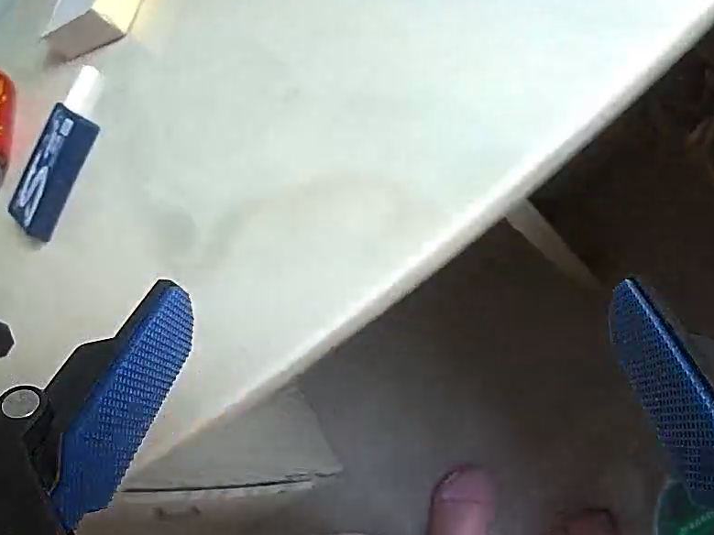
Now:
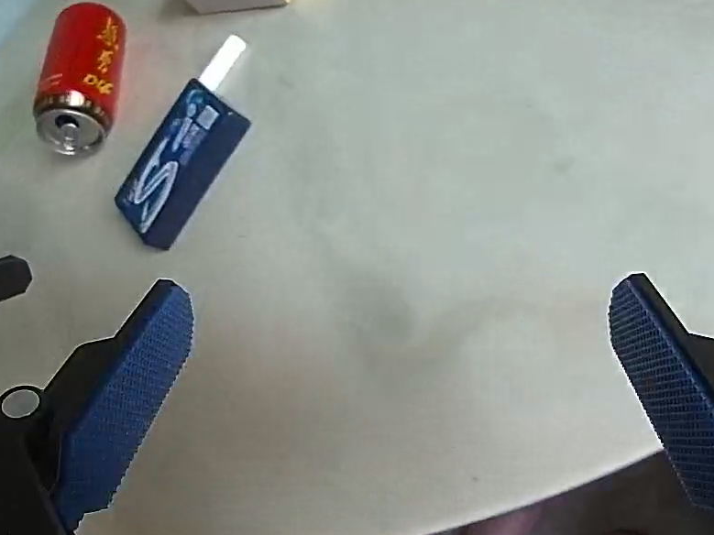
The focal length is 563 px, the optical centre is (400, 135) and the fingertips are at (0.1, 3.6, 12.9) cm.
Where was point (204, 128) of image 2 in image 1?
[64, 135]
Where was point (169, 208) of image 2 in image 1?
[43, 203]
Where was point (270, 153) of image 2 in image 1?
[112, 145]
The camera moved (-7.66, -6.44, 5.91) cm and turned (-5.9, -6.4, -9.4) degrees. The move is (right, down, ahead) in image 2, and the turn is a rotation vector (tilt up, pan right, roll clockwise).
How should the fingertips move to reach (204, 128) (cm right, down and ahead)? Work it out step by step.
Same point in image 1: (64, 135)
Lens distortion: too large to triangulate
Depth ≈ 29.0 cm
Right of the camera ≈ -10.5 cm
Down from the camera ≈ -0.4 cm
From the fingertips = (right, down, depth) - fingertips = (-10.5, -0.4, 29.0) - (0.1, 3.6, 12.9) = (-10.6, -4.0, 16.1) cm
Between the fingers? no
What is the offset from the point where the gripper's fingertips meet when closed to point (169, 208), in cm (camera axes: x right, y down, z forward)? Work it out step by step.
Same point in image 1: (43, 203)
Lens distortion: significant, but it mostly cancels in the depth
Without the rotation = (43, 203) rotated by (5.9, 6.4, 9.4) degrees = (125, 92)
Shift in y = 92 - 208 = -116 px
Pixels from centre = 92 - 135 = -43 px
Depth = (focal length * move down - pixels from centre * move ahead) / shift = (563 * (-6.44) - (-43) * 5.91) / (-116) = (-3625.72 - (-254.13)) / (-116) = -3371.59 / (-116) = 29.1 cm
Right of the camera ≈ -12.8 cm
Down from the camera ≈ 4.0 cm
From the fingertips = (right, down, depth) - fingertips = (-12.8, 4.0, 29.1) - (0.1, 3.6, 12.9) = (-12.9, 0.4, 16.2) cm
Between the fingers? no
